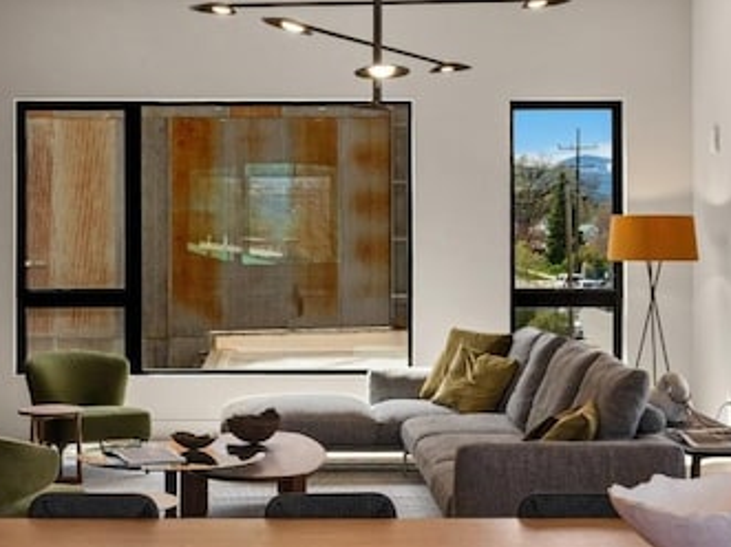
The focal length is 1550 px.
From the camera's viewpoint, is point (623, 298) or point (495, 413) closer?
point (495, 413)

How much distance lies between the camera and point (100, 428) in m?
8.93

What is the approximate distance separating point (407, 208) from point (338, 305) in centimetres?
81

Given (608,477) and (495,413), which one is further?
(495,413)

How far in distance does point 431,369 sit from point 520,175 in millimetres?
1652

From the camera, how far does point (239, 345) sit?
10.5m

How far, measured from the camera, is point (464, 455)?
5844mm

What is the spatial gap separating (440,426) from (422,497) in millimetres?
391

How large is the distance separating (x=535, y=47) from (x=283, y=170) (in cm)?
186

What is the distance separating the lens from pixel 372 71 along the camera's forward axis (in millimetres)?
6218

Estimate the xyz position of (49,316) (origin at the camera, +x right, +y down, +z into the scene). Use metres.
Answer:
(-2.11, 0.29, 10.27)

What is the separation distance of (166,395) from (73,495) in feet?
22.1

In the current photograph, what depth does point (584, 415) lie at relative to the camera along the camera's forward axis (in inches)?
244

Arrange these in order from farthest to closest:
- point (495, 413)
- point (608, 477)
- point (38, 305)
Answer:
point (38, 305) → point (495, 413) → point (608, 477)

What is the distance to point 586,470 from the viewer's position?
5.89 metres

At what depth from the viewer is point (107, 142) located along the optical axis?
1036 centimetres

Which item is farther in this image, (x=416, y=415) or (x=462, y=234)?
(x=462, y=234)

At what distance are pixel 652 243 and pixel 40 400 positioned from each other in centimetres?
376

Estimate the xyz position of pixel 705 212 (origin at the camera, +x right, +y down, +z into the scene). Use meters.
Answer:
(2.18, -0.39, 10.13)

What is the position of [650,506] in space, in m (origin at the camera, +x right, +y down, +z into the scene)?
(0.52, 0.43, 2.87)

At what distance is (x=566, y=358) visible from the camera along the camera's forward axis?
7.55 metres

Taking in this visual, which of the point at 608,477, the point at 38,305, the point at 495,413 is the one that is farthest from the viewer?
the point at 38,305

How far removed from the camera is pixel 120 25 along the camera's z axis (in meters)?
10.2
